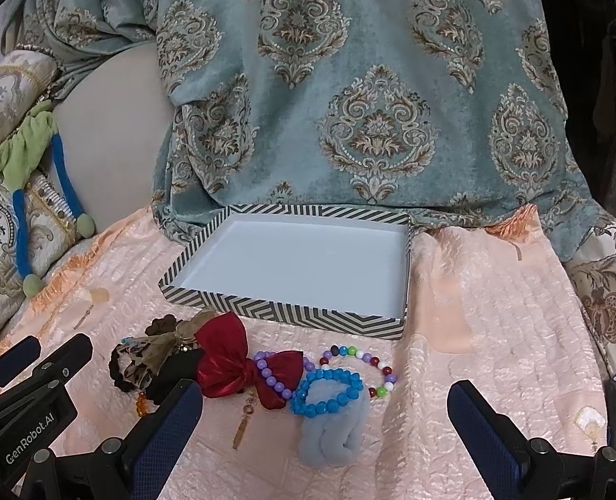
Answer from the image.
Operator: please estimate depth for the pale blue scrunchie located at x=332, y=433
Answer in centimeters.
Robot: 18.2cm
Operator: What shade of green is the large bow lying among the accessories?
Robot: It is dark red, not green.
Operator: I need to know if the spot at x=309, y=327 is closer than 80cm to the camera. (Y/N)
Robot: Y
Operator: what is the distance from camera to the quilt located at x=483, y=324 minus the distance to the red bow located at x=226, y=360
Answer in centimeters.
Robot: 5.3cm
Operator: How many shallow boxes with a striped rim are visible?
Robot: One.
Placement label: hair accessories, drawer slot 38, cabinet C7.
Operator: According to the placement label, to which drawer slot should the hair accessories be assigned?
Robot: The hair accessories should be assigned to drawer slot 38.
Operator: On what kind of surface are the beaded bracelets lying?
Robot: A peach-coloured quilted fabric.
